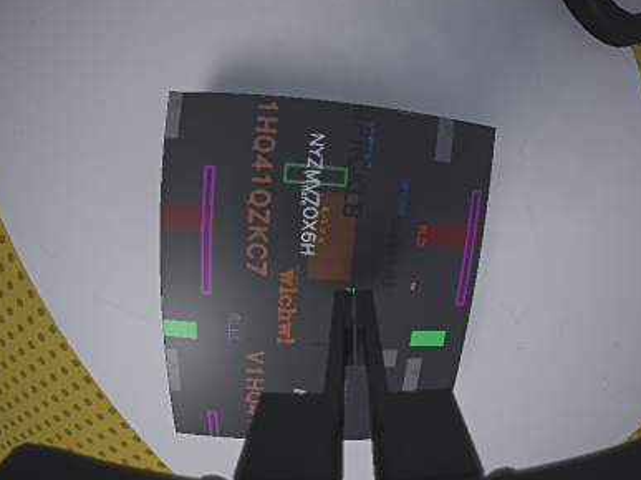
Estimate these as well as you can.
(1) Find the distance between the box at pixel column 307, row 235 and the point at column 50, row 189. Report lengths in millimeters.
Solution: 137 millimetres
(2) Let me check the distance from the point at column 262, row 124 to the point at column 540, row 219. Report lengths in millimeters.
Solution: 153 millimetres
(3) How far would I have to move to get from the point at column 419, row 206 to the point at column 353, row 108 in a straight line? Report lengths in millimeters.
Solution: 43 millimetres
(4) How far is the point at column 144, row 229 located from the point at column 279, row 272? Report lengths in millimeters.
Solution: 76 millimetres
